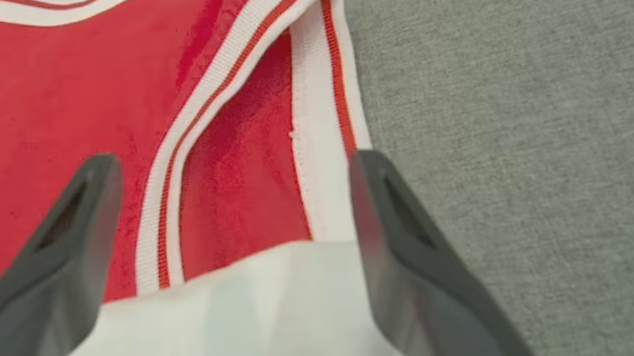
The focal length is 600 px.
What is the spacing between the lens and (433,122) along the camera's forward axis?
0.597ft

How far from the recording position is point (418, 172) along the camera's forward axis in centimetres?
17.5

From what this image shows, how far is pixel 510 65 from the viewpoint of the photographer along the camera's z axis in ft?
0.61

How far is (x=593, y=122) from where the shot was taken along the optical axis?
174mm

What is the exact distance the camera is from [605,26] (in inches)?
7.46

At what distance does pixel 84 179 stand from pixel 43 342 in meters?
0.03

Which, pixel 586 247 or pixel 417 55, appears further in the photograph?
pixel 417 55

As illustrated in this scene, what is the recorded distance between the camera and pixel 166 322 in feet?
0.46

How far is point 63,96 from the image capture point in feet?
0.67

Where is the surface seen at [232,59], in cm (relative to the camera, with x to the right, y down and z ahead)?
(-2.7, -3.8, 18.7)

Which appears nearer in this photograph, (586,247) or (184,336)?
(184,336)

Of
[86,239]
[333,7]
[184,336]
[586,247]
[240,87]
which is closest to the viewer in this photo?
[86,239]

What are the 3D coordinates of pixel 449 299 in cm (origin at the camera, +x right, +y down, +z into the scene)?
(1.6, 1.5, 8.1)

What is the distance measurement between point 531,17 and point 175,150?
0.12 m

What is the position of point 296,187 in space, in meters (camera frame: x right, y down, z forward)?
(-0.006, 0.003, 0.175)

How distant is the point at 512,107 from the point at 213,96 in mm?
86

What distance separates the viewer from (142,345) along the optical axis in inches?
5.31

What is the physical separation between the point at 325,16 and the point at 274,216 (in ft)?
0.25

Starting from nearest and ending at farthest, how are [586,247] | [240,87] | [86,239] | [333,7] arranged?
[86,239] < [586,247] < [240,87] < [333,7]

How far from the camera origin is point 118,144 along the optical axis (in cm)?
18.9

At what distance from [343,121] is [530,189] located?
0.172ft

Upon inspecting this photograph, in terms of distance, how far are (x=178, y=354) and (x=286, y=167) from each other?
66 millimetres

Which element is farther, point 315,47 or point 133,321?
point 315,47
